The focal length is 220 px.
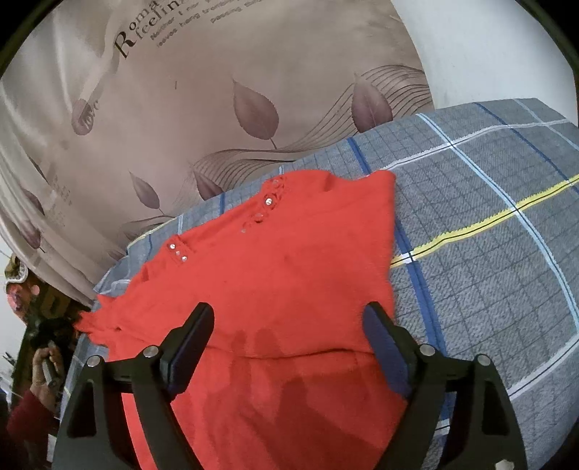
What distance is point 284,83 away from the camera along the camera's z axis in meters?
0.22

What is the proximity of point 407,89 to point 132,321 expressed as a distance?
1.525ft

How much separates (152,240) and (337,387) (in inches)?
17.22

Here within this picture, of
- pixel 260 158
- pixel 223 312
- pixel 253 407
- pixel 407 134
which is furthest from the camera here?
pixel 260 158

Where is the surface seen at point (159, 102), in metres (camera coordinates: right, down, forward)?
(-0.180, -0.199, 0.223)

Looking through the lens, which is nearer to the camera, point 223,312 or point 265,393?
point 265,393

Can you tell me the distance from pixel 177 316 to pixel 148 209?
0.32m

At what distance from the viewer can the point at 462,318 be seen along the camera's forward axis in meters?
0.09

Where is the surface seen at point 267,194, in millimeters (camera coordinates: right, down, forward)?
(-25, -59, 254)

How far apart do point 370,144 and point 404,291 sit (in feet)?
0.61

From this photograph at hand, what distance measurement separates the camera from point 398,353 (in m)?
0.07

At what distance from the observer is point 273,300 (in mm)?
151

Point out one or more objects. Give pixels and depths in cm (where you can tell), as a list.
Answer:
- grey plaid bedcover (489,253)
- white wall (489,43)
- beige curtain (217,90): 21.7 cm

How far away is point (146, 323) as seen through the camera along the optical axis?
0.674ft

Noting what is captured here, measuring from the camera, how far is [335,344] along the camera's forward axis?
11.2 cm

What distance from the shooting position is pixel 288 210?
217 millimetres

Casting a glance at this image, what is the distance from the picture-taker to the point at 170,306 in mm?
203

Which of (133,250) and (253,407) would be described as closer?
(253,407)
